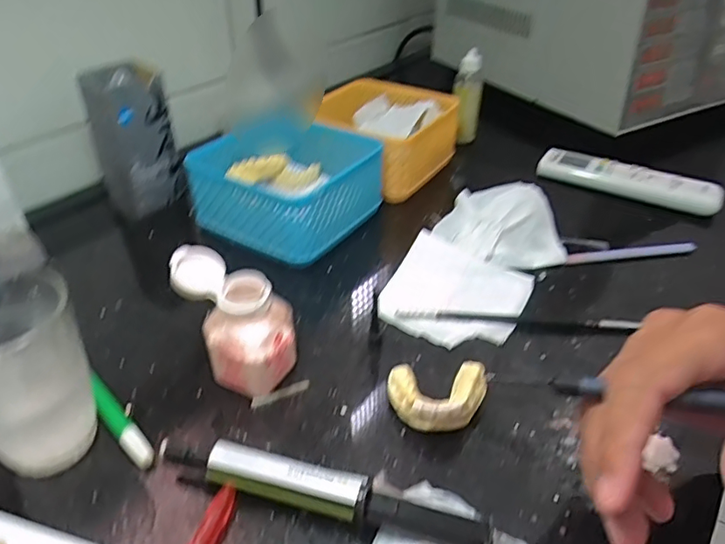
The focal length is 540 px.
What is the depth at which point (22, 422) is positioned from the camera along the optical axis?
264 millimetres

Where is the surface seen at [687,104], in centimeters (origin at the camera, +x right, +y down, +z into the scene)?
(41.9, -21.5, 69.2)

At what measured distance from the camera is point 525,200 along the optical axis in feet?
1.462

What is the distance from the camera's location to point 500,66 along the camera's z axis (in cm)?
81.5

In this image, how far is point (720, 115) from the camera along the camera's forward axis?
747 millimetres

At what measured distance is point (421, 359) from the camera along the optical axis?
1.158 feet

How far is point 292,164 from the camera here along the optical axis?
0.543m

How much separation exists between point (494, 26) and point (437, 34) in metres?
0.150

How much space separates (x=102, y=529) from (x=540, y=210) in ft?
1.225

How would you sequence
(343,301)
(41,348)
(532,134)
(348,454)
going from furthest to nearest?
1. (532,134)
2. (343,301)
3. (348,454)
4. (41,348)

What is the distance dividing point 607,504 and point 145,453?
228 mm

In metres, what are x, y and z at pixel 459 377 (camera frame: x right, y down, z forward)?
(0.059, 0.064, 0.328)

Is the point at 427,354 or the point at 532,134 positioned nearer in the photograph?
the point at 427,354

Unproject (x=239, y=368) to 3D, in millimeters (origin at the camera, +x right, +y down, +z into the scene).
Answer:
(-71, 56, 309)

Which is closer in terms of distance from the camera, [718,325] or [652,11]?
[718,325]

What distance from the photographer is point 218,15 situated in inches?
25.26

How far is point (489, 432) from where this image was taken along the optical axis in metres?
0.309

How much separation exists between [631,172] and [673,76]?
0.175 metres

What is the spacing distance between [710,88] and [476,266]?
0.508m

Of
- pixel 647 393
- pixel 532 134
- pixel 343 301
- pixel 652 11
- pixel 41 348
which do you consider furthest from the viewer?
pixel 532 134

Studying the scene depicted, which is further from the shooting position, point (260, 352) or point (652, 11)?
point (652, 11)

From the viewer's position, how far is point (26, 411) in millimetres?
264

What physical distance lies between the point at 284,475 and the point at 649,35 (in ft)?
1.997
